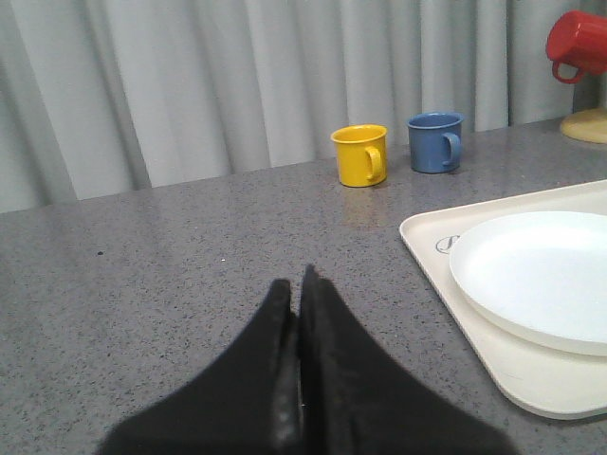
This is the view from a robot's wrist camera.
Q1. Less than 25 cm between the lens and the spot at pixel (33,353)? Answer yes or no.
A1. no

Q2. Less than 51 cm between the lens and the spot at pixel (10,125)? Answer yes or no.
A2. no

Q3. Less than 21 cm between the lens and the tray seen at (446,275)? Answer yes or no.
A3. no

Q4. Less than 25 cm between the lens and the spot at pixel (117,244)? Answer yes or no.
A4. no

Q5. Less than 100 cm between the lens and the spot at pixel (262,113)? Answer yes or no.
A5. yes

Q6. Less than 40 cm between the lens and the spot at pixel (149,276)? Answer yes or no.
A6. no

